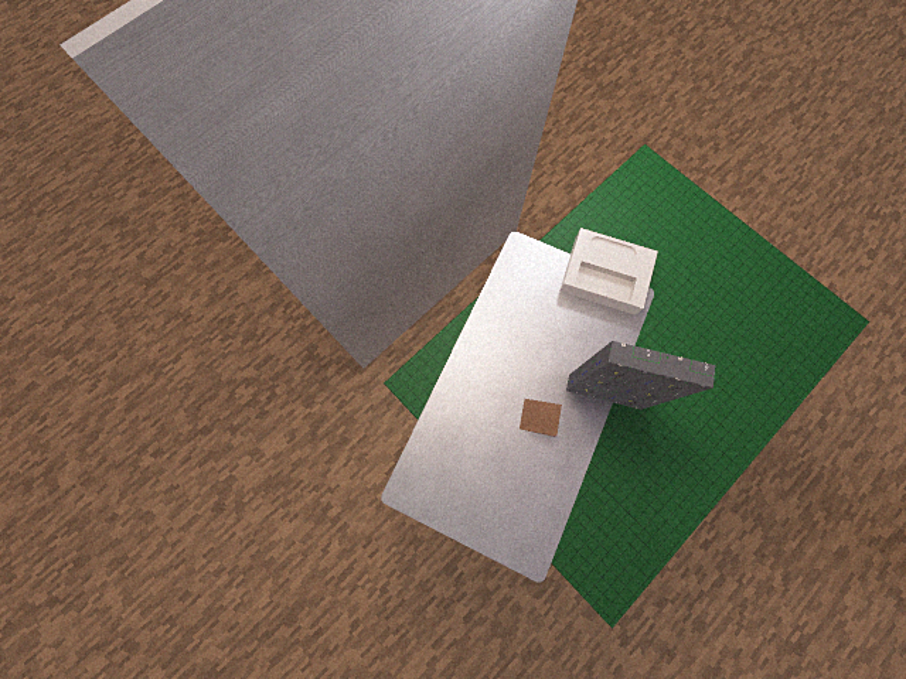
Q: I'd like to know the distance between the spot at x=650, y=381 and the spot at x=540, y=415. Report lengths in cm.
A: 23.2
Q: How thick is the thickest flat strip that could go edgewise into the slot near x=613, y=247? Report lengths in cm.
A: 2.8
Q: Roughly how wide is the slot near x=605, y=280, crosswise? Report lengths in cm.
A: 5.1
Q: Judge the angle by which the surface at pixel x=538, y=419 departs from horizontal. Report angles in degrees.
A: 17
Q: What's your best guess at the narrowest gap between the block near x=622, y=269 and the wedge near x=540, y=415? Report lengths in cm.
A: 21.9
